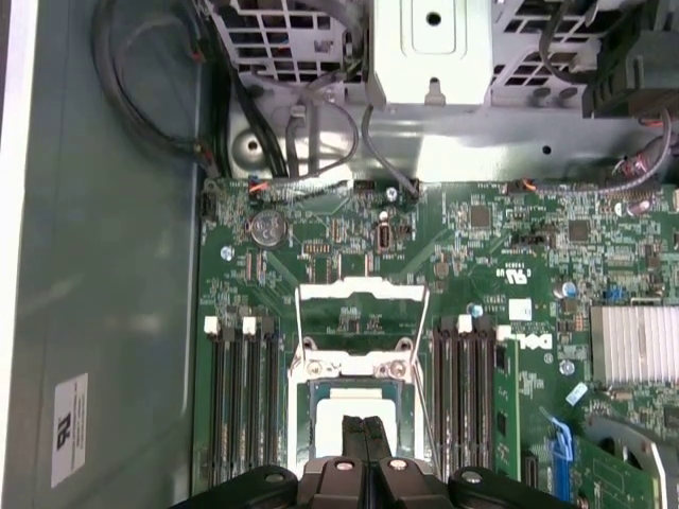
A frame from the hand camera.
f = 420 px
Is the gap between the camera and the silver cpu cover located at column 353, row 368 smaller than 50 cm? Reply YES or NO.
YES.

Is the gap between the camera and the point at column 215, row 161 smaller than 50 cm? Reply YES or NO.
YES.

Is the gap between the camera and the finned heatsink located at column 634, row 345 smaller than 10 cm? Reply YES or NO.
NO.

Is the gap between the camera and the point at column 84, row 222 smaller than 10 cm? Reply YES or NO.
NO.

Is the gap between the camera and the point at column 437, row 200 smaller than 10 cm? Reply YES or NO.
NO.

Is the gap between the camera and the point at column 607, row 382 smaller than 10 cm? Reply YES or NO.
NO.

